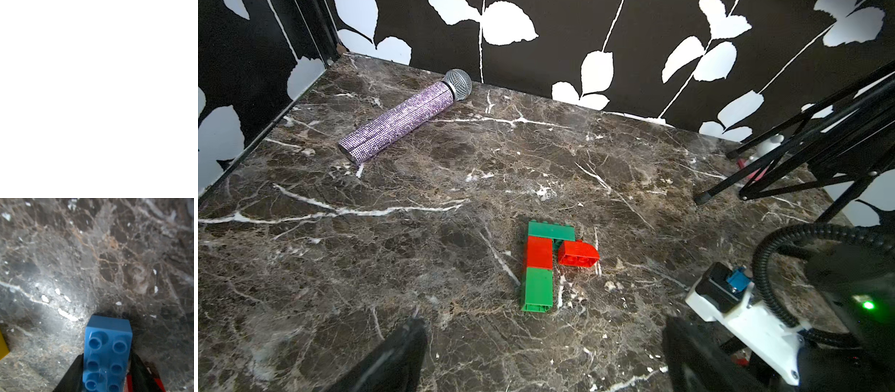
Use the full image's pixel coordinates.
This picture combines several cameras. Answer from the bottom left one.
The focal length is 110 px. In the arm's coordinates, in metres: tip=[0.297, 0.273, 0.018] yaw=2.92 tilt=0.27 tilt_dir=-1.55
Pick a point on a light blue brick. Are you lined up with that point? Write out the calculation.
Light blue brick: at (107, 349)
Going straight down, the gripper lands at: (106, 359)
Gap right in the image ≈ 0.001 m
Gap up in the image ≈ 0.018 m
Image right, in the arm's axes = (cos(yaw), sin(yaw)) = (cos(2.92), sin(2.92)) = (-0.976, 0.220)
Image up, in the arm's axes = (-sin(yaw), cos(yaw)) = (-0.220, -0.976)
Move = gap right × image right + gap up × image up = 0.001 × (-0.976, 0.220) + 0.018 × (-0.220, -0.976) = (-0.005, -0.017) m
Target = tip + move = (0.297, 0.273) + (-0.005, -0.017) = (0.292, 0.256) m
Distance to move = √((-0.005)² + (-0.017)²) = 0.018 m
Lined up (within 0.02 m)? 0.018 < 0.02, so yes
